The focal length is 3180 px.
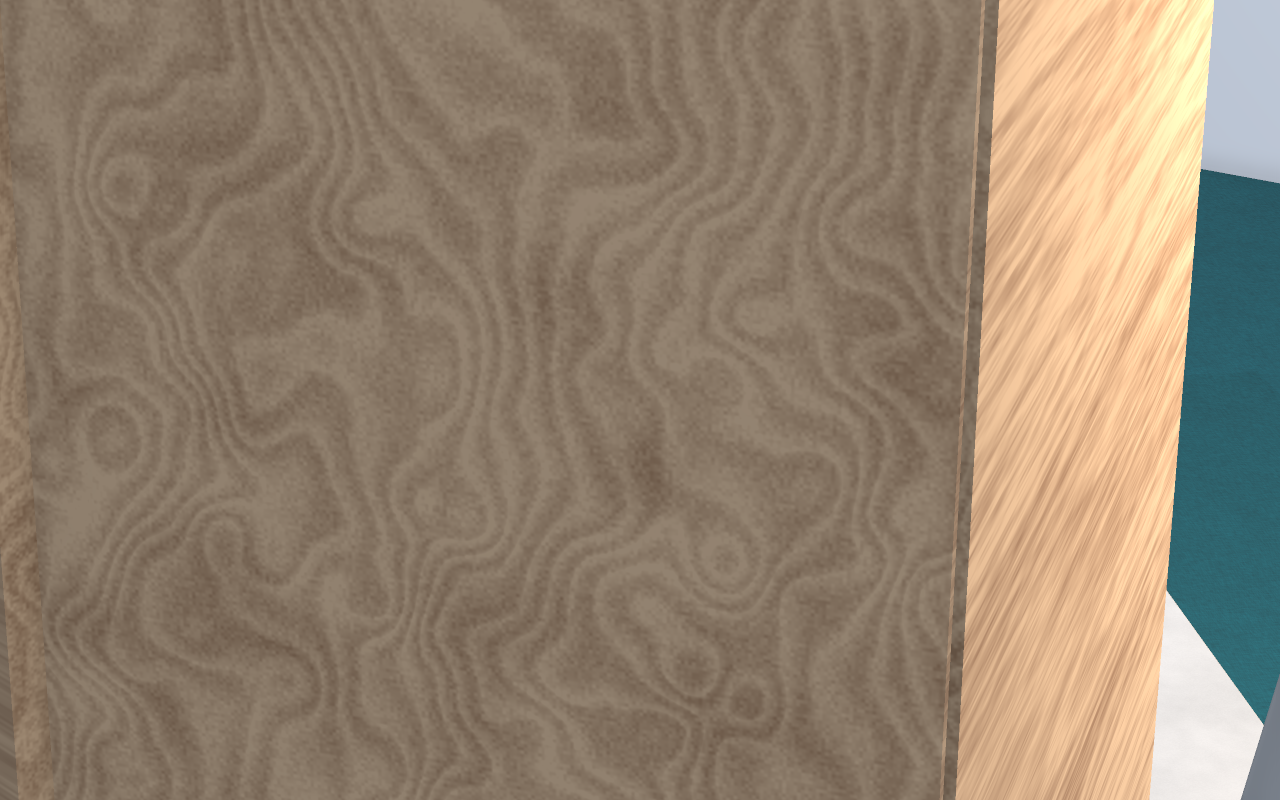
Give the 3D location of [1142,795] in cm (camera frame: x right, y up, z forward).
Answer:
(20.6, -16.2, 130.8)

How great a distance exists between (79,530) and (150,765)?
0.076 m

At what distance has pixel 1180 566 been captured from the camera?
3.434 metres

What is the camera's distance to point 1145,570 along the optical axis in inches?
48.08

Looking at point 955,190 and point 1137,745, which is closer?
point 955,190

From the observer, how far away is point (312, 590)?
2.975 feet

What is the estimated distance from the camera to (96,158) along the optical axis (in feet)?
2.877

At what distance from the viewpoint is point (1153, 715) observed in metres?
1.310

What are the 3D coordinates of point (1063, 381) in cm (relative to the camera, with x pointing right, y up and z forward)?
(12.8, 0.6, 96.4)

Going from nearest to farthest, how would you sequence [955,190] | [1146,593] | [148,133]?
[955,190] < [148,133] < [1146,593]

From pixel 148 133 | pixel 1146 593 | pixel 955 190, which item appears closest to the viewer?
pixel 955 190

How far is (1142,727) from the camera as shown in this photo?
4.191ft

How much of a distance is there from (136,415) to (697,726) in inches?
7.16

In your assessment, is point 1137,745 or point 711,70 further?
point 1137,745

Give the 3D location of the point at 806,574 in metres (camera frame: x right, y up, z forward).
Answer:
(0.045, -0.047, 0.856)

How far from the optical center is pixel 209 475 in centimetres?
90.3

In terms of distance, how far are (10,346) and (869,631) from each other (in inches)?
10.18

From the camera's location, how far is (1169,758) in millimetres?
1562

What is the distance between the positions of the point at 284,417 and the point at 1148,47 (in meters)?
0.334

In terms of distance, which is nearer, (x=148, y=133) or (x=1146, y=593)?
(x=148, y=133)

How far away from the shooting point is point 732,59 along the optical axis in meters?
0.809

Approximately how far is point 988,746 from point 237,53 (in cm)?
29.0

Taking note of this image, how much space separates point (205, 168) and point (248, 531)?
10.8 centimetres
